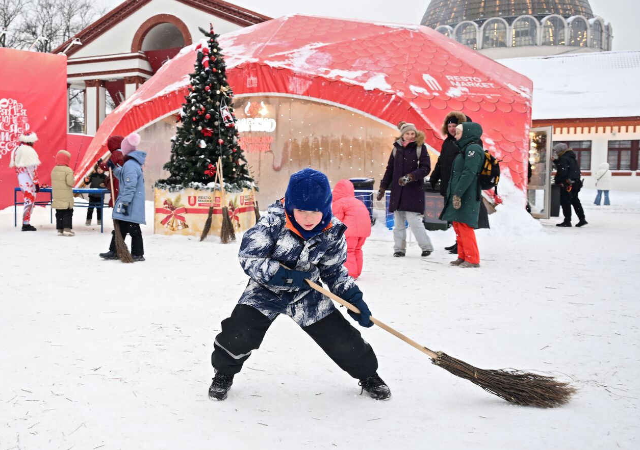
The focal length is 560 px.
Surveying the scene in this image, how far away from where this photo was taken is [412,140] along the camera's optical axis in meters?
7.09

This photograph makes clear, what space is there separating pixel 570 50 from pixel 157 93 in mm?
33942

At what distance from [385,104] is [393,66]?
47.2 inches

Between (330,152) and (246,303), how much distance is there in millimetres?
9848

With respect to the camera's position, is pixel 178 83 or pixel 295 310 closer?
pixel 295 310

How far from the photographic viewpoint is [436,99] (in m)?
11.0

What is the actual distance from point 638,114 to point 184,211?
20.6m

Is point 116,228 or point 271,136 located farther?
point 271,136

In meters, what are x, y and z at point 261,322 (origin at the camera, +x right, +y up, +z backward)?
(-0.28, -0.47, -2.70)

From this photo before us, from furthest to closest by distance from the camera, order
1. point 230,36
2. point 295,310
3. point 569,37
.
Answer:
1. point 569,37
2. point 230,36
3. point 295,310

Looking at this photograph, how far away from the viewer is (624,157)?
24078 millimetres

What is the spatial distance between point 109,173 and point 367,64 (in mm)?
6016

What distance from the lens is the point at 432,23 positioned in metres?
43.0

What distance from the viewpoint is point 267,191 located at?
1277 centimetres

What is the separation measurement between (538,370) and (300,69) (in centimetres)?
978

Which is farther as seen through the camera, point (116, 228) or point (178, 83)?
point (178, 83)

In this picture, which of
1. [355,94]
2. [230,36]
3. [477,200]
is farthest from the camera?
[230,36]

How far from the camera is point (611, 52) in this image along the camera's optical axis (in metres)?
28.2

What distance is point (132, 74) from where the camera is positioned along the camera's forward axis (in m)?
25.6

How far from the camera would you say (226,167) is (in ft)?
30.4

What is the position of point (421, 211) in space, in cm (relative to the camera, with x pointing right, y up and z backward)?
(128, 17, -700)

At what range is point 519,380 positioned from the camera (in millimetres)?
2779

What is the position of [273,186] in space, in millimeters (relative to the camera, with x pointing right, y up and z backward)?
(-1056, 882, -12739)
